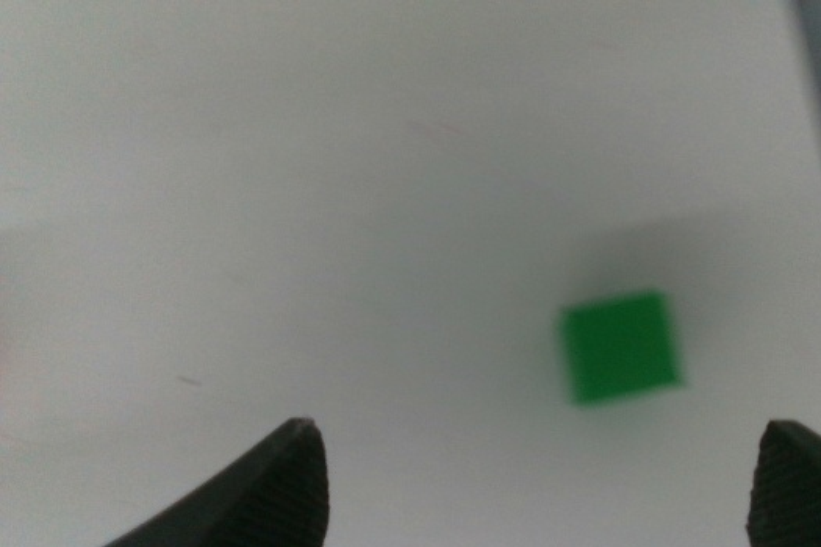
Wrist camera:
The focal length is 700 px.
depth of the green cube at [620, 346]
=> About 33.8 cm
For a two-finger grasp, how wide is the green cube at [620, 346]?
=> About 5.2 cm
